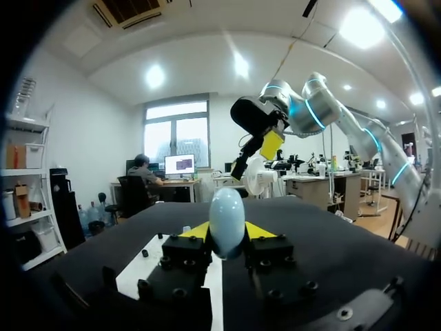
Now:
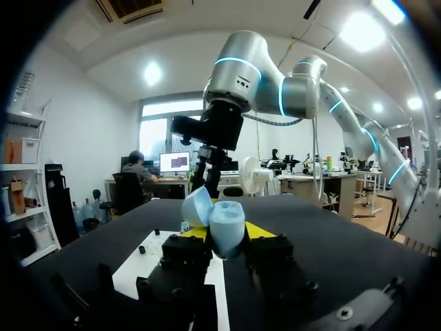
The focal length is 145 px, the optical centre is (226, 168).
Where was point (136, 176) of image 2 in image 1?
[141, 179]
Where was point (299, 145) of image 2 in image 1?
[303, 144]
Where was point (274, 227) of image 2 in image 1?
[275, 227]
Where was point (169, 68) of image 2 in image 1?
[172, 71]
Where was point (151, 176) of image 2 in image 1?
[157, 179]
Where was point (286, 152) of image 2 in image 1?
[290, 152]
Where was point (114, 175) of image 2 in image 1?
[119, 178]
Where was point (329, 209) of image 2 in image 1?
[334, 209]
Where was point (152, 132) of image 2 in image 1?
[157, 135]
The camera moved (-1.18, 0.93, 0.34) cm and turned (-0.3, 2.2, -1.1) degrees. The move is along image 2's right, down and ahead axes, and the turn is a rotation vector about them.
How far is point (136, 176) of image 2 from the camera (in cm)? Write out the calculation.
Same point in image 1: (141, 179)
Lens distortion: too large to triangulate
Estimated depth ≈ 144.7 cm
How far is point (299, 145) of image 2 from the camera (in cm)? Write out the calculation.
Same point in image 1: (303, 144)
Lens distortion: too large to triangulate
Estimated depth ≈ 271.0 cm
